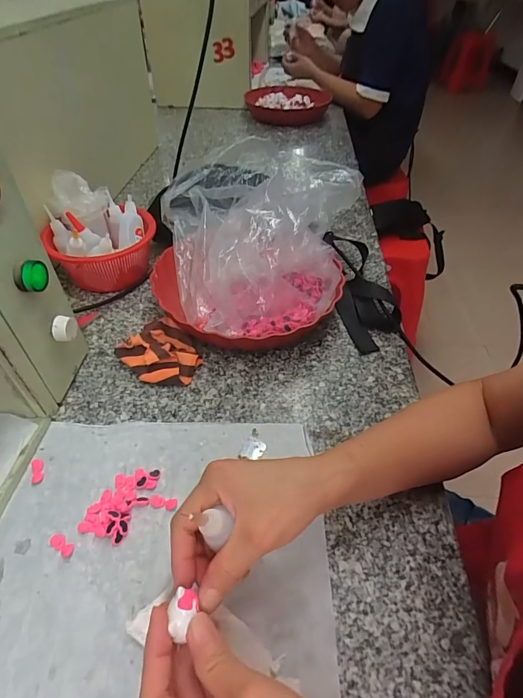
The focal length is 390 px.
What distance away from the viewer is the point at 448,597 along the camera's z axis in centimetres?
30.4

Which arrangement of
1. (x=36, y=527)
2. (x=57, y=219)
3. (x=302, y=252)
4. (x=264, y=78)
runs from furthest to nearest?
(x=264, y=78), (x=57, y=219), (x=302, y=252), (x=36, y=527)

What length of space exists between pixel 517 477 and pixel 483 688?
144 mm

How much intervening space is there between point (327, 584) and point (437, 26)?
5.000 ft

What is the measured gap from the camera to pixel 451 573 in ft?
1.03

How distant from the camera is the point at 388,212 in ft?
3.93

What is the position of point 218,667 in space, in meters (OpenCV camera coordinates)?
(-0.023, 0.170, 0.210)

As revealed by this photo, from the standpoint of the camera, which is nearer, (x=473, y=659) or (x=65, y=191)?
(x=473, y=659)

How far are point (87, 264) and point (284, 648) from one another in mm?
457

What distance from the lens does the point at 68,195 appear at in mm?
565

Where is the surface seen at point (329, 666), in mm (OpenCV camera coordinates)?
(47, 221, 274)

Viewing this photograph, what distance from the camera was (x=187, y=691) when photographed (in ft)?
0.74

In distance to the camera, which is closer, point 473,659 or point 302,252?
point 473,659

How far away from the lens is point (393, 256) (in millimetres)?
1107

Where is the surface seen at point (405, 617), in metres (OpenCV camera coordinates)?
(0.108, 0.201, 0.295)

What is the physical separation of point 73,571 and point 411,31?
144.3cm

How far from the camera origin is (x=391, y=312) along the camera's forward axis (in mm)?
548

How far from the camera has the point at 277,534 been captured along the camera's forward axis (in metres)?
0.24

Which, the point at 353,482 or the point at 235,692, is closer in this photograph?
the point at 235,692

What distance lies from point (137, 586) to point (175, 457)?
0.11m

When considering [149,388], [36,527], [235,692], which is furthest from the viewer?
[149,388]

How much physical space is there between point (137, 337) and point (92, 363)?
0.06 meters

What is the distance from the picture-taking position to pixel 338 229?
69.9 cm
